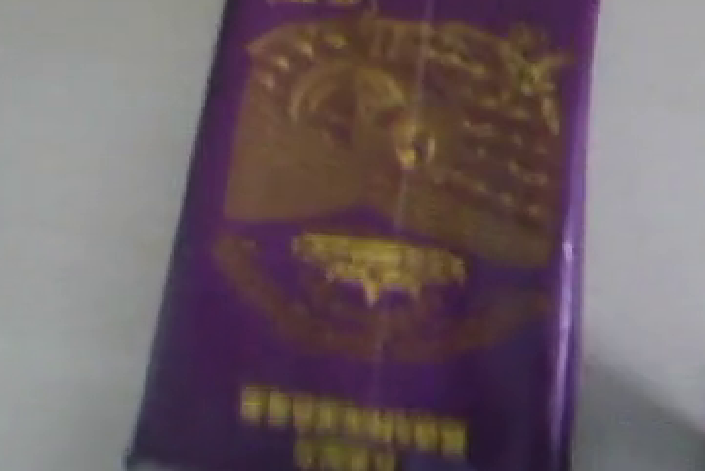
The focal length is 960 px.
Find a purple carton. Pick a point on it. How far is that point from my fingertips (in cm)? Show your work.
Where the fingertips would meet: pixel (347, 415), depth ≈ 12.0 cm
Purple carton: pixel (395, 165), depth ≈ 11.1 cm
Ahead = object depth - fingertip depth = 11.1 - 12.0 = -0.9 cm
Right of the fingertips ≈ 0.6 cm
Down from the fingertips ≈ -3.1 cm
Total distance = sqrt(ahead^2 + right^2 + down^2) = sqrt((-0.9)^2 + 0.6^2 + (-3.1)^2) = 3.3 cm
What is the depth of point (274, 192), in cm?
11.3
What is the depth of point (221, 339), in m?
0.109
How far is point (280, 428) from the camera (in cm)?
10.4
